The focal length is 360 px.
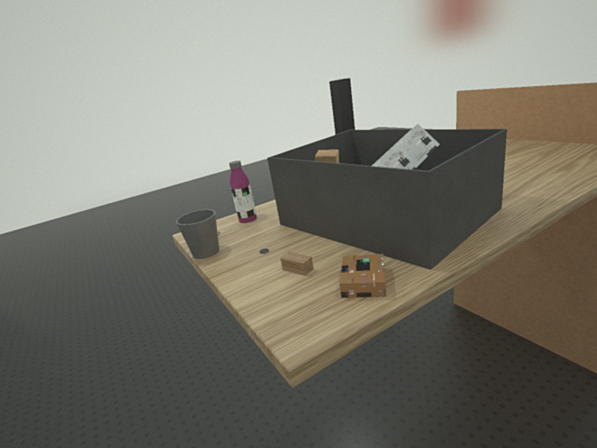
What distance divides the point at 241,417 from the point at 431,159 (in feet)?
3.832

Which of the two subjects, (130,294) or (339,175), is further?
(130,294)

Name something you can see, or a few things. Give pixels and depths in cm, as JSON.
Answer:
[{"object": "box", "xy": [363, 276], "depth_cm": 55.8}, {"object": "bottle", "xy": [242, 193], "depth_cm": 90.0}, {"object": "cup", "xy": [200, 233], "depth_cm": 74.3}, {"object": "block", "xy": [297, 263], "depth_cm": 64.1}]

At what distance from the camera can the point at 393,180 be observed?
0.583 metres

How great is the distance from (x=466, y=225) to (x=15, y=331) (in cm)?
264.5

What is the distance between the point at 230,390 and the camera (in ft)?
4.912

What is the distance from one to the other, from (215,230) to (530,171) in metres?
0.835

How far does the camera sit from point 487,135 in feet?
2.398

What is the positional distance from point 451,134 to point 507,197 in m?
0.201

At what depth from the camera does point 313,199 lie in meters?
0.751

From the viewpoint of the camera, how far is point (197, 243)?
752mm

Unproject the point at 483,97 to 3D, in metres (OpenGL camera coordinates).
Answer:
(0.683, 0.468, -1.315)

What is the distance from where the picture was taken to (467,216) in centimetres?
65.4

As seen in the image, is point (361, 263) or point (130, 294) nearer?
point (361, 263)

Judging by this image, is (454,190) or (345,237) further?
(345,237)

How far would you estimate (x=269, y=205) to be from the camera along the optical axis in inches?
40.55

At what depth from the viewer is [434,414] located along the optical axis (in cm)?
125.1

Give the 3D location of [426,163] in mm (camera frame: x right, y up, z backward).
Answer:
(308, 146, -855)
